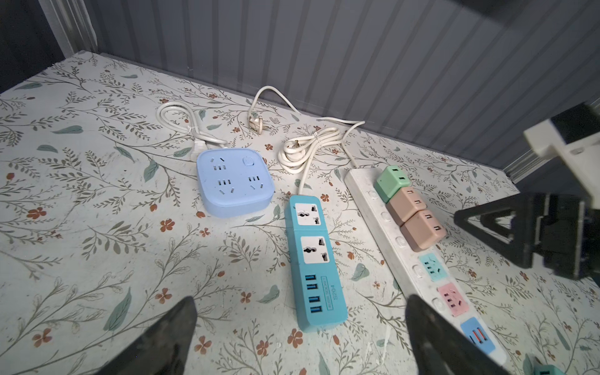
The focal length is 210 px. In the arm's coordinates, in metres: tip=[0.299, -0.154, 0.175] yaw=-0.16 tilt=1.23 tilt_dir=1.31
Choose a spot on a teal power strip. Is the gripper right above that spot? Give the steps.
Teal power strip: at (322, 310)
Going straight down, the gripper lands at: (252, 358)
Error right in the image ≈ 0.066 m
Error up in the image ≈ 0.037 m
Image right, in the arm's axes = (cos(yaw), sin(yaw)) = (cos(-0.16), sin(-0.16)) = (0.987, -0.159)
Image up, in the arm's axes = (-sin(yaw), cos(yaw)) = (0.159, 0.987)
Move = error right × image right + error up × image up = 0.066 × (0.987, -0.159) + 0.037 × (0.159, 0.987) = (0.071, 0.026) m
Target = tip + move = (0.299, -0.154) + (0.071, 0.026) = (0.370, -0.128) m
Length of the move = √(0.071² + 0.026²) = 0.076 m
Lined up (within 0.02 m)? 0.076 ≥ 0.02, so no
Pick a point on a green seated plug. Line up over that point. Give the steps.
Green seated plug: at (392, 180)
Going straight down, the gripper lands at: (252, 358)
Error right in the image ≈ 0.184 m
Error up in the image ≈ 0.209 m
Image right, in the arm's axes = (cos(yaw), sin(yaw)) = (cos(-0.16), sin(-0.16)) = (0.987, -0.159)
Image up, in the arm's axes = (-sin(yaw), cos(yaw)) = (0.159, 0.987)
Move = error right × image right + error up × image up = 0.184 × (0.987, -0.159) + 0.209 × (0.159, 0.987) = (0.215, 0.177) m
Target = tip + move = (0.299, -0.154) + (0.215, 0.177) = (0.514, 0.023) m
Length of the move = √(0.215² + 0.177²) = 0.278 m
Lined up to begin with (within 0.02 m)? 0.278 ≥ 0.02, so no
